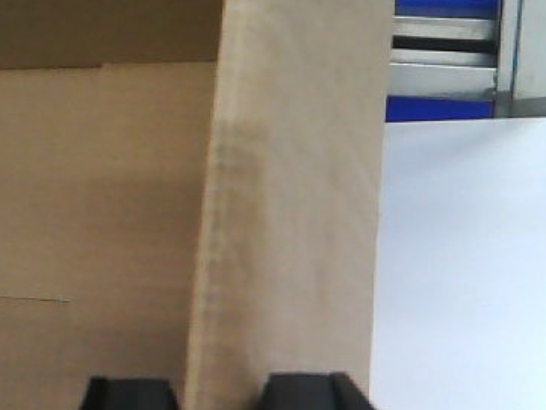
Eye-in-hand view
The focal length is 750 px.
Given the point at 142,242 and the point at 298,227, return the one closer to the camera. The nearer one is the point at 298,227.
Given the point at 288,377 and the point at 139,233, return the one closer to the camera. The nearer one is the point at 288,377.
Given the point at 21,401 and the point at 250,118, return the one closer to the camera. The nearer one is the point at 250,118.
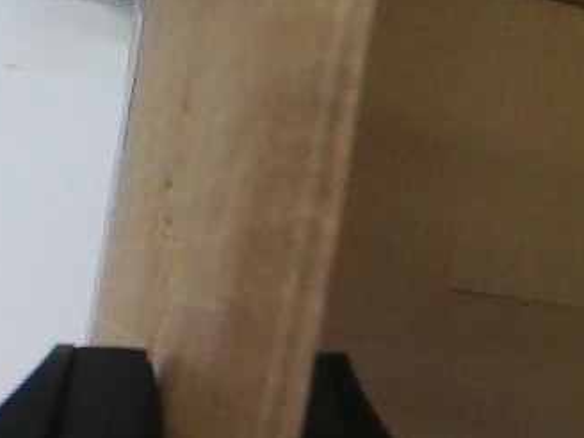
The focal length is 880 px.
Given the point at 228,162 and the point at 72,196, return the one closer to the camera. The nearer one is the point at 228,162.
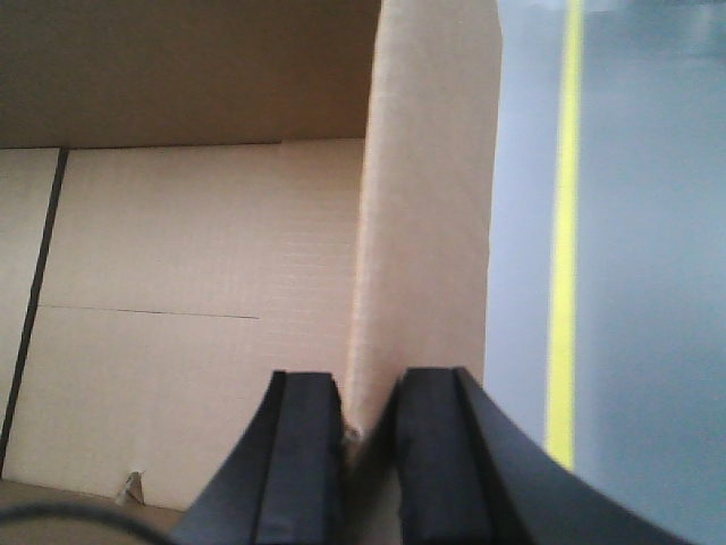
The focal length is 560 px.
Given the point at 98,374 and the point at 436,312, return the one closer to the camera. The nearer one is the point at 436,312.
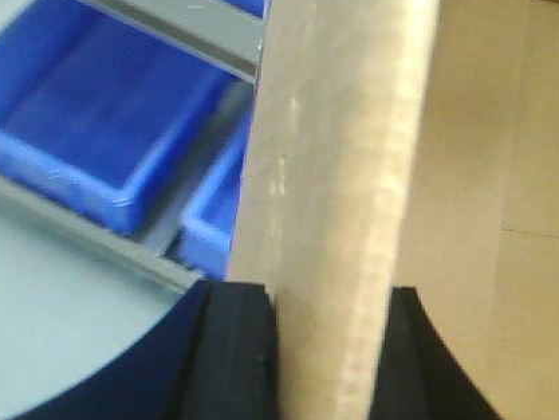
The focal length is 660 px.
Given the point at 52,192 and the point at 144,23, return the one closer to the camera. The nearer one is the point at 144,23.
